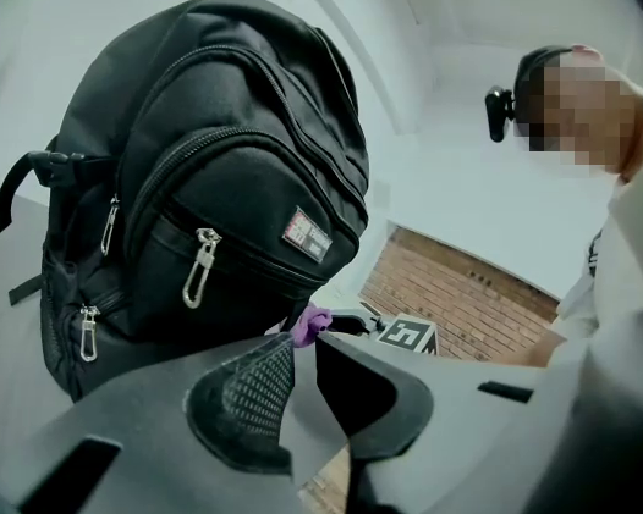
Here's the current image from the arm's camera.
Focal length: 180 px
From the lens, the zipper pulls seen at <201, 266> are about 0.088 m away.
The image puts point <446, 159> at a depth of 1.252 m.
From where the picture was taken, point <444, 293> is about 1.259 m away.
Point <229, 313> lies at roughly 0.125 m from the camera.
